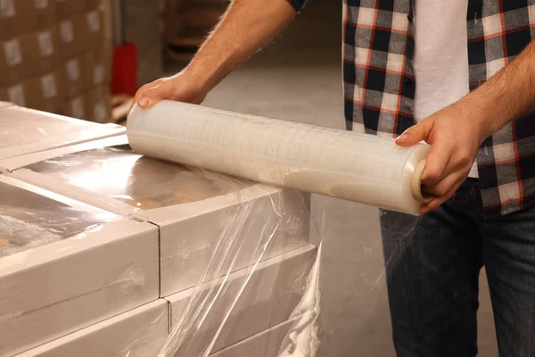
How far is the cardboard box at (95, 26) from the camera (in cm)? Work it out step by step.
Opposite edges: (93, 10), (96, 46)
Real size: about 18.1 cm
Size in pixels = sqrt((96 - 93)^2 + (46 - 10)^2) = 36 px
Focal length: about 740 px
Distance from the camera = focal length * real size / size in pixels = 740 * 18.1 / 36 = 372.1 cm
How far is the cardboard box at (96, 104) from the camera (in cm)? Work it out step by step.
Opposite edges: (99, 85), (99, 122)
Real size: about 19.2 cm
Size in pixels = 122 - 85 = 37 px
Distance from the camera = focal length * real size / size in pixels = 740 * 19.2 / 37 = 384.0 cm
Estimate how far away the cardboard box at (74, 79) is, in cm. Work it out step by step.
Opposite edges: (73, 58), (75, 94)
Real size: about 17.8 cm
Size in pixels = sqrt((75 - 73)^2 + (94 - 58)^2) = 36 px
Distance from the camera = focal length * real size / size in pixels = 740 * 17.8 / 36 = 365.9 cm
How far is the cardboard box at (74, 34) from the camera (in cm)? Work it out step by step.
Opposite edges: (74, 16), (74, 55)
Real size: about 18.8 cm
Size in pixels = 55 - 16 = 39 px
Distance from the camera = focal length * real size / size in pixels = 740 * 18.8 / 39 = 356.7 cm
